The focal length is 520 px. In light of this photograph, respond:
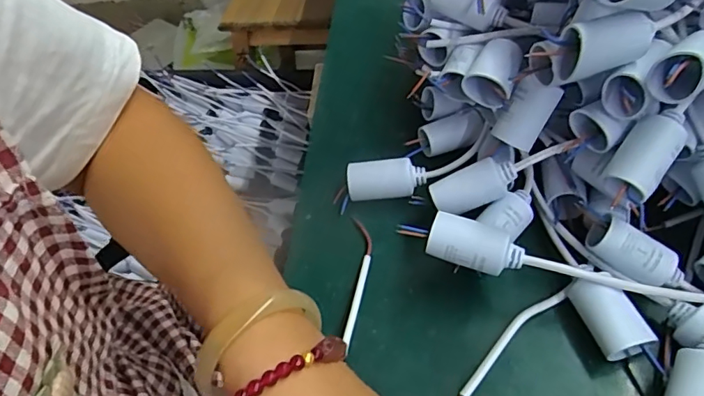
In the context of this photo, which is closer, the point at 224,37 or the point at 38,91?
the point at 38,91

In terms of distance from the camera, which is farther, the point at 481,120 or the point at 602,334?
the point at 481,120

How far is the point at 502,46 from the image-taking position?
1.107 feet

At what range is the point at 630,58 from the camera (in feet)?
0.90

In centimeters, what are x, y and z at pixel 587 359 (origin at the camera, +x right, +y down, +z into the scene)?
(13.0, 8.9, 28.8)

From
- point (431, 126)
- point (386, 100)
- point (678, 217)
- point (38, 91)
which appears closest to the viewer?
point (38, 91)

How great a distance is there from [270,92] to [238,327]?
2.541 ft

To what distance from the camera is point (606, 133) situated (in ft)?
0.97

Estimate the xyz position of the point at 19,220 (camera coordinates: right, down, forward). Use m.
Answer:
(-0.125, 0.009, 0.196)

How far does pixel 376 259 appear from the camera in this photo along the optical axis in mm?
334

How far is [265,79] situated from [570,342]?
2.555ft

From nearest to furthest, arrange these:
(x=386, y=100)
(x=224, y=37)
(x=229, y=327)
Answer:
(x=229, y=327) → (x=386, y=100) → (x=224, y=37)

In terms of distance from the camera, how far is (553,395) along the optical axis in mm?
276

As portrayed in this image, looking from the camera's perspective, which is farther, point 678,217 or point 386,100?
point 386,100

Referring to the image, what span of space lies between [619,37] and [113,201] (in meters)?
0.29

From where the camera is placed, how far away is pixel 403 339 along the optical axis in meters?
0.30

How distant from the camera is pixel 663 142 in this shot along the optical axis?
27.5 cm

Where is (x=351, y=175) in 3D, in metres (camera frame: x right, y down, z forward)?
(0.000, -0.016, 0.358)

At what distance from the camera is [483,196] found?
12.76 inches

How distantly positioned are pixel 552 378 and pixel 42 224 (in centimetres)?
25.9

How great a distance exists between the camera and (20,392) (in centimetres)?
17.8

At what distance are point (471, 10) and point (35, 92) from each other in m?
0.27
